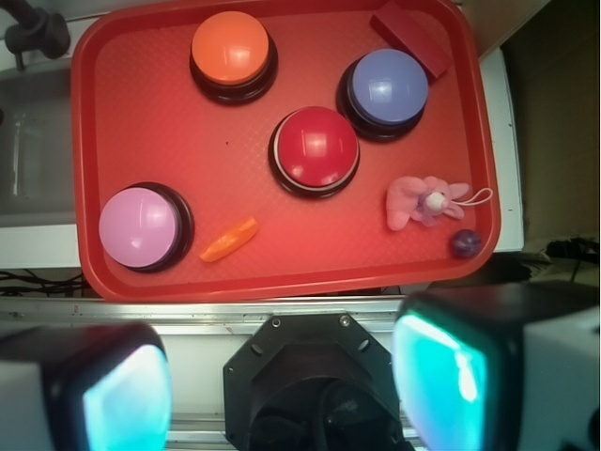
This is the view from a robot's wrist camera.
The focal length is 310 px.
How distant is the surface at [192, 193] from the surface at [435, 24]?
They're about 31.3 cm apart.
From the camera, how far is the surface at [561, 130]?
Roughly 28.4 cm from the viewpoint.
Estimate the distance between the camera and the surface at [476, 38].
Looks like 30.7 cm.
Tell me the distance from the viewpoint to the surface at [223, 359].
Around 29.3 cm.
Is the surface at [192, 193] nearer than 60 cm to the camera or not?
yes
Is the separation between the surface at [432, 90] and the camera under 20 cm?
no
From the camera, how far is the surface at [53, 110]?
Its depth is about 30.2 cm.
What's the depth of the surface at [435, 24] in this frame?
Close to 31.6 cm.
